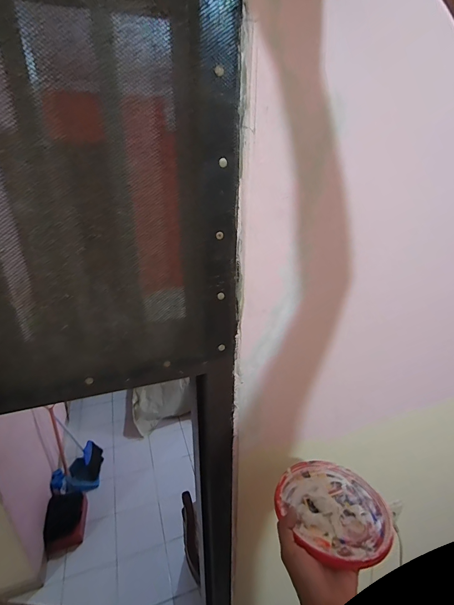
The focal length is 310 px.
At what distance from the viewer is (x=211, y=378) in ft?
1.523

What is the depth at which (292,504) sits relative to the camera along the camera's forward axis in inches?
18.13

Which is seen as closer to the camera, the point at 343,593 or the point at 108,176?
the point at 108,176

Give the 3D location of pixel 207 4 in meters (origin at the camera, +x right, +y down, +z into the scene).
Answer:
(-0.018, -0.275, 0.290)

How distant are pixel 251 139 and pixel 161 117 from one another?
0.321ft

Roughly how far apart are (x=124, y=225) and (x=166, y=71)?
151 mm

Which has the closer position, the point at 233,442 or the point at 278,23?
the point at 278,23

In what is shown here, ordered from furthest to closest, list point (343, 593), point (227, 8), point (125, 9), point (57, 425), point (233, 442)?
point (57, 425) > point (233, 442) > point (343, 593) > point (227, 8) > point (125, 9)

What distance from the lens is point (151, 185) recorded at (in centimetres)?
33.5

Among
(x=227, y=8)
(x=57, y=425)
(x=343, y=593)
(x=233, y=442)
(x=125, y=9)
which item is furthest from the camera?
(x=57, y=425)

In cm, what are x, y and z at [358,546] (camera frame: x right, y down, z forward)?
(17.2, 31.8, 40.8)

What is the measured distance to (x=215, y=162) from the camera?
345 mm

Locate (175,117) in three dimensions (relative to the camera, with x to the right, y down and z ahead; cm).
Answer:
(-5.1, -18.5, 31.3)

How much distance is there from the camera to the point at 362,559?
393 mm

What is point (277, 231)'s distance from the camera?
40.3cm

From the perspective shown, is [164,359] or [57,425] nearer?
[164,359]

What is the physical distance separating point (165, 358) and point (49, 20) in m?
0.357

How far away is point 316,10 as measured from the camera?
31.5cm

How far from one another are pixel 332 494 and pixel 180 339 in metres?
0.339

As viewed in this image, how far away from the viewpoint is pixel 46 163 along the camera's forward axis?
11.82 inches

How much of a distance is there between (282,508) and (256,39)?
580 mm

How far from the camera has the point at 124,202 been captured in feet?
1.094

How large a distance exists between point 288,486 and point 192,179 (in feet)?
1.535
